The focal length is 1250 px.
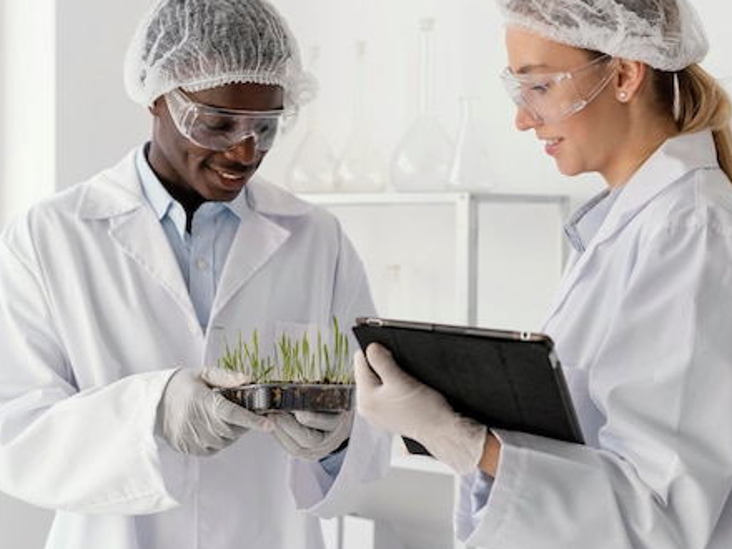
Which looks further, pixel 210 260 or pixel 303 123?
pixel 303 123

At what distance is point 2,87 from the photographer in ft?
8.95

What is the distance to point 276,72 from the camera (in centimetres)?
169

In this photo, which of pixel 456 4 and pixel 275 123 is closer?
pixel 275 123

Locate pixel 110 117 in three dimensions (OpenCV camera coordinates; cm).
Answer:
(-56, -34, 273)

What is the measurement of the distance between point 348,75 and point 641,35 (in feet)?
5.04

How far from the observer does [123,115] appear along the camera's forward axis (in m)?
2.76

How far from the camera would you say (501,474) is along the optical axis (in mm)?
1104

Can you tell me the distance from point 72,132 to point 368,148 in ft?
2.08

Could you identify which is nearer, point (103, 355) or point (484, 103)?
point (103, 355)

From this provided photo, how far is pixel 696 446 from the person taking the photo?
1.10 m

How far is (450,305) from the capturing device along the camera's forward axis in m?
2.60

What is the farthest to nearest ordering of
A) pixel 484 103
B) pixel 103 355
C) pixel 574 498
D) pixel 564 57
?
pixel 484 103 → pixel 103 355 → pixel 564 57 → pixel 574 498

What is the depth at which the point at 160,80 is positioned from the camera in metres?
1.68

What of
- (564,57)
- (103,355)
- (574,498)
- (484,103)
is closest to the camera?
(574,498)

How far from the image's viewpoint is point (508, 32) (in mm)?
1362

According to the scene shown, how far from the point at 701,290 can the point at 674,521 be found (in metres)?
0.21

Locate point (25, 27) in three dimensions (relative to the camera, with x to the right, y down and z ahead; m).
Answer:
(-0.73, -0.53, 2.68)

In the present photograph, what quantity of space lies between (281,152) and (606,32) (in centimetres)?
172

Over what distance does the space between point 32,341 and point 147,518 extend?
272 millimetres

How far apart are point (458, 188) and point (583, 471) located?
1.34m

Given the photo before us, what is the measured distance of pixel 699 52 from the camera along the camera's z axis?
51.5 inches

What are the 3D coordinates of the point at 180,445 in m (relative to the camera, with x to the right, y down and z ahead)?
(-0.22, 0.20, 1.50)
